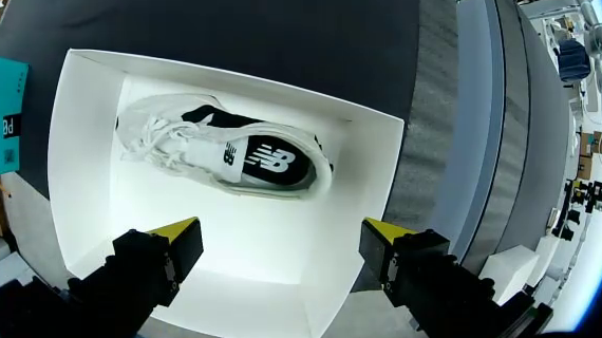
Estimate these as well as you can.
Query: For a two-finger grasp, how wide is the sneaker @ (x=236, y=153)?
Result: 8.3 cm
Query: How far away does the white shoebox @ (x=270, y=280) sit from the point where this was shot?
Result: 33.1 cm
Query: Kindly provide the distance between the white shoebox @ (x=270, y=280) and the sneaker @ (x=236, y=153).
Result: 25.7 cm
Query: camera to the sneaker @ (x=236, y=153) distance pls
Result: 22.4 cm
